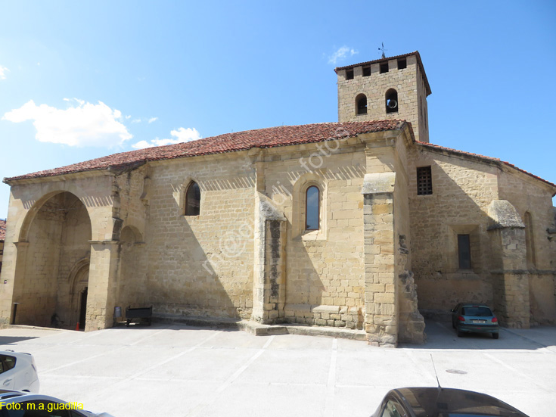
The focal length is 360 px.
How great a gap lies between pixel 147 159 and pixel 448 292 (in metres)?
14.0

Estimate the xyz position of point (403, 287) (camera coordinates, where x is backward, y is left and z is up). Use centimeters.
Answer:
(-1131, -395, -248)

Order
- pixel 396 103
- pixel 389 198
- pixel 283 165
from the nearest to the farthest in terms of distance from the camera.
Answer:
pixel 389 198, pixel 283 165, pixel 396 103

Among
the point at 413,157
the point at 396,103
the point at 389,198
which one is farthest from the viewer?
the point at 396,103

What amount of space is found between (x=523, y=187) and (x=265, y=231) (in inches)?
450

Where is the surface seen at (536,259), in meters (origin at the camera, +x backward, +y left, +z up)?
(-15.10, -10.86, -2.16)

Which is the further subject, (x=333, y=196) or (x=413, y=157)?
(x=413, y=157)

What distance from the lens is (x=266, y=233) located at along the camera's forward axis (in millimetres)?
12620

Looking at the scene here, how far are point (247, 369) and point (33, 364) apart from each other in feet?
14.4

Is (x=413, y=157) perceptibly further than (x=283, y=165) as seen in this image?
Yes

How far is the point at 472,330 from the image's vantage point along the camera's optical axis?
11753 millimetres

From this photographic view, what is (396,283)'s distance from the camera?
36.0 feet

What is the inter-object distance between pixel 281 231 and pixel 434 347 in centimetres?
598

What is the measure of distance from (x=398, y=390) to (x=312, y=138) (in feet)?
33.2

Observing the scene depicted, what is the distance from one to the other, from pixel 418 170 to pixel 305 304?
8116mm

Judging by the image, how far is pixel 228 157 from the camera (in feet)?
47.7

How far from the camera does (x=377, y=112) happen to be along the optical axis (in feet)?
66.8

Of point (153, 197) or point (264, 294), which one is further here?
point (153, 197)

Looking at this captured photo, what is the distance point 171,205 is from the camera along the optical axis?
15.4m

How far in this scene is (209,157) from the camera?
1479 centimetres

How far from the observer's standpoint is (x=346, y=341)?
1106 centimetres

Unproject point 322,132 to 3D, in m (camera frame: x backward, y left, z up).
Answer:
(-13.78, -1.71, 2.91)

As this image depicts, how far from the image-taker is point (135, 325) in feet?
46.4
